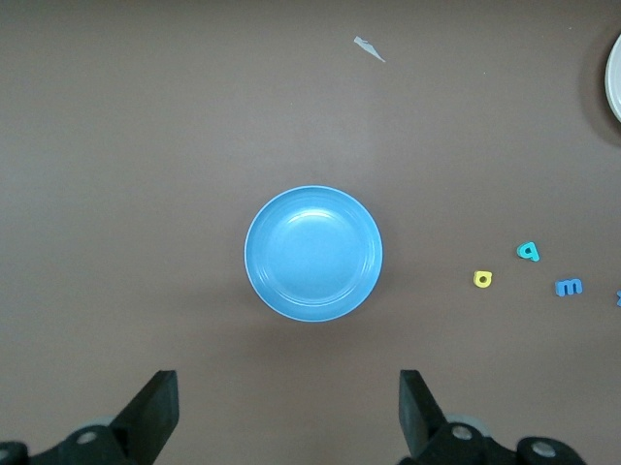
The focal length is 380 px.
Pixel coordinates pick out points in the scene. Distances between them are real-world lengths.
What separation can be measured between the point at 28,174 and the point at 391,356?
23.69 inches

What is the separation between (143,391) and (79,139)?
1.745 feet

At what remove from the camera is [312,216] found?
552 millimetres

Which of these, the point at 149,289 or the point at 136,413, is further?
the point at 149,289

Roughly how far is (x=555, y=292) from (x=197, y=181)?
0.569 m

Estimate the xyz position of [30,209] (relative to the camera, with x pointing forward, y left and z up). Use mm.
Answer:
(546, 415, 40)

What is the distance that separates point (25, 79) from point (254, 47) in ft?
1.075

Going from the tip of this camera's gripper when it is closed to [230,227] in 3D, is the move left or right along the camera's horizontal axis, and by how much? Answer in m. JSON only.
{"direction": "left", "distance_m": 0.112}

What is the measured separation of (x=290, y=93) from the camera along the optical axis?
540mm

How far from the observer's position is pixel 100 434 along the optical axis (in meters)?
0.104

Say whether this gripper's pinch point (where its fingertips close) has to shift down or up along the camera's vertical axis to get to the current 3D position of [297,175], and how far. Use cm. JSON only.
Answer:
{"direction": "up", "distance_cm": 15.1}

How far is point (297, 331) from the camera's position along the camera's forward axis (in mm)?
572

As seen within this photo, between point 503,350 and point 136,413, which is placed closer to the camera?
point 136,413

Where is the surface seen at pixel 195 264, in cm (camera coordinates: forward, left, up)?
(55.9, 17.6, -4.2)

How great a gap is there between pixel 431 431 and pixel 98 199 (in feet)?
1.868

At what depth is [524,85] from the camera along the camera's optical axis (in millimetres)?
546

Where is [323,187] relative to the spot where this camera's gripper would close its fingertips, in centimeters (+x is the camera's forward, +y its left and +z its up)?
(36.1, -2.4, 13.1)

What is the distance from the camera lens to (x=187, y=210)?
0.552m

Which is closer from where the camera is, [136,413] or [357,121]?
[136,413]

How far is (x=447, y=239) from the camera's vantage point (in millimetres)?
565

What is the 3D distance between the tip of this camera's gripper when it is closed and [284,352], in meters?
0.427

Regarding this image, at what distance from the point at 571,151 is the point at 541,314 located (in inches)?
9.88

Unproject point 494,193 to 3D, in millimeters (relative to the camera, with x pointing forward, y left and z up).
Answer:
(560, -271, 65)

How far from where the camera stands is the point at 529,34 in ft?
1.769

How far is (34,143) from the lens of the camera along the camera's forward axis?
53.7 cm
